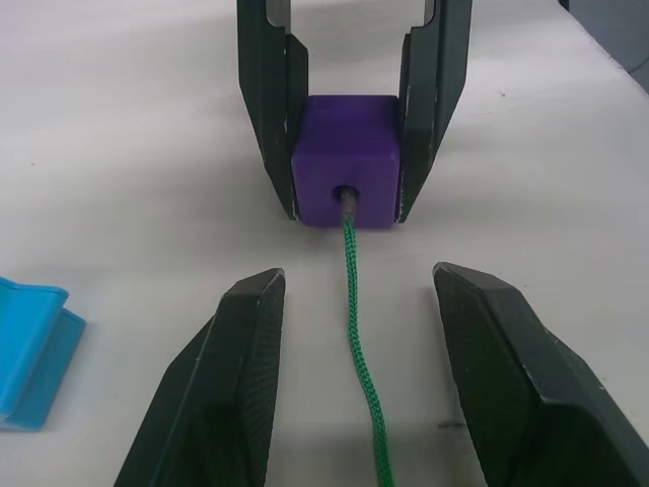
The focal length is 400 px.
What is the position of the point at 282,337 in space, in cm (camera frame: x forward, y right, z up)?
(10.2, -1.1, -2.4)

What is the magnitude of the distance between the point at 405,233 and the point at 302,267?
32 millimetres

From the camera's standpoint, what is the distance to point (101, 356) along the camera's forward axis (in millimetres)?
105

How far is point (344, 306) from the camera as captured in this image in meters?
0.10

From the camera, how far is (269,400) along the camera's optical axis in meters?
0.08

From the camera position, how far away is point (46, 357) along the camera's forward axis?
0.307 ft

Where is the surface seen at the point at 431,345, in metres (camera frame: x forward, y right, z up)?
(0.098, 0.027, -0.025)

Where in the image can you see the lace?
(354, 333)

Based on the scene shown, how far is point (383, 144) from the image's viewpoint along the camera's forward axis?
0.10 m

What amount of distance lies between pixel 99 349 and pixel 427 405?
8.6 cm

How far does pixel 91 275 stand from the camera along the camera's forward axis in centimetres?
12.0

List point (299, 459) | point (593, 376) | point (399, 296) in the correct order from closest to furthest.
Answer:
point (593, 376), point (299, 459), point (399, 296)

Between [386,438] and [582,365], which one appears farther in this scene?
[386,438]

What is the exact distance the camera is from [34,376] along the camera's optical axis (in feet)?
0.30

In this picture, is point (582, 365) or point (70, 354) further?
point (70, 354)

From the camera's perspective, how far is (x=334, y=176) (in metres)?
0.10
